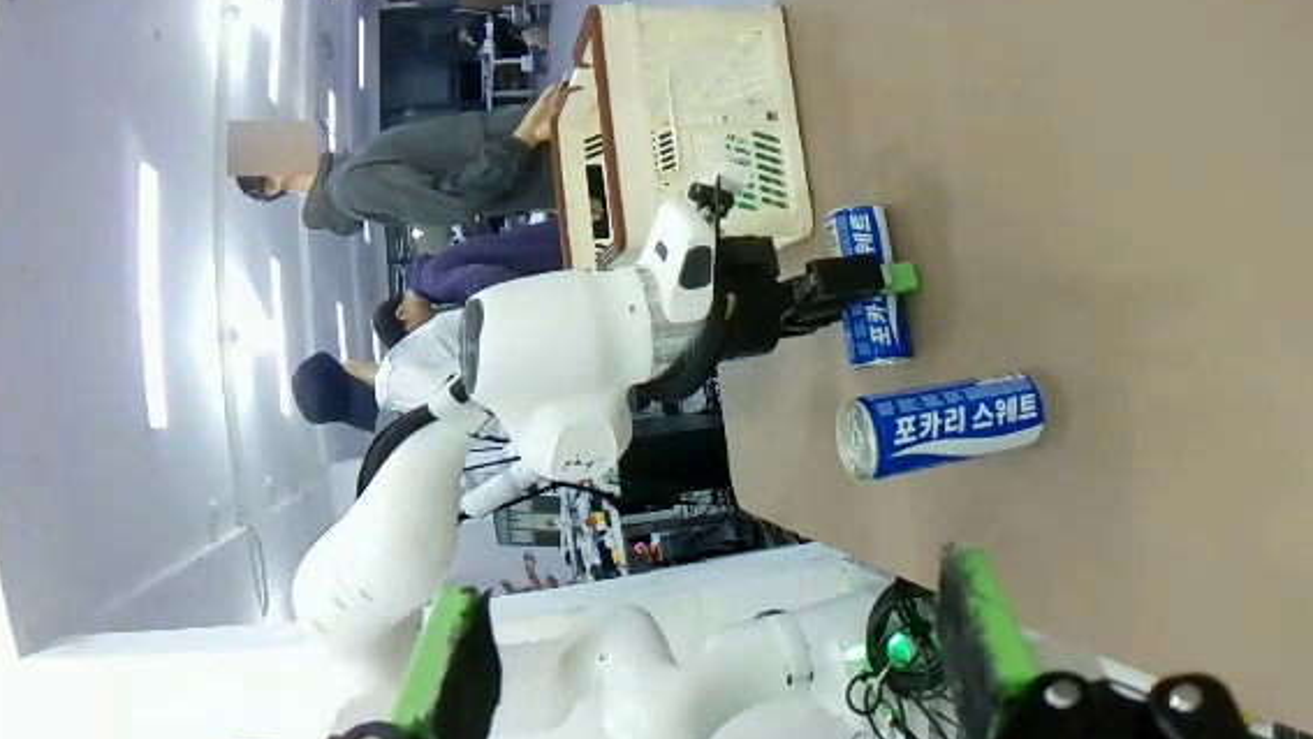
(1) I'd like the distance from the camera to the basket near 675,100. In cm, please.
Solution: 79.0 centimetres.
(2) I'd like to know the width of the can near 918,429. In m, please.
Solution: 0.049 metres.
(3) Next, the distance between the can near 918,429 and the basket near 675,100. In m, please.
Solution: 0.445 metres.
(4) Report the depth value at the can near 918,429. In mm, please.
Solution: 498 millimetres.
